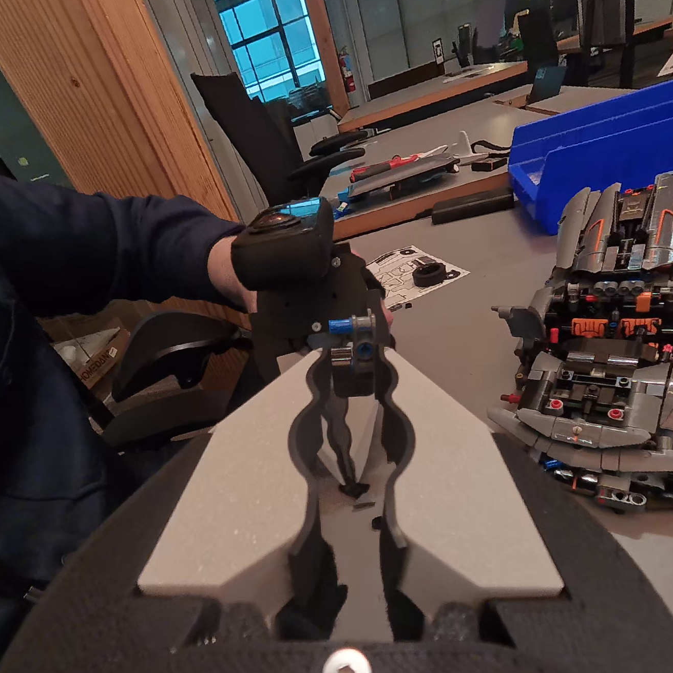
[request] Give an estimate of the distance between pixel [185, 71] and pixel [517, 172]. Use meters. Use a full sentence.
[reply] The actual distance between pixel [185, 71] and pixel [517, 172] is close to 4.78 meters.
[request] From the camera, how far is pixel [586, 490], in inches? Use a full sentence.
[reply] Pixel [586, 490] has a depth from the camera of 9 inches.
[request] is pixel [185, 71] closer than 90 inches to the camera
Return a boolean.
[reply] False
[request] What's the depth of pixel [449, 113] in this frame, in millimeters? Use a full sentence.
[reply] Along the camera's viewing axis, pixel [449, 113] is 1691 millimeters out.
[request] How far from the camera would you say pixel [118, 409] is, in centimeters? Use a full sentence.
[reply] The camera sees pixel [118, 409] at a depth of 114 centimeters.
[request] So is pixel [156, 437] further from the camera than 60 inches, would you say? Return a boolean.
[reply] False
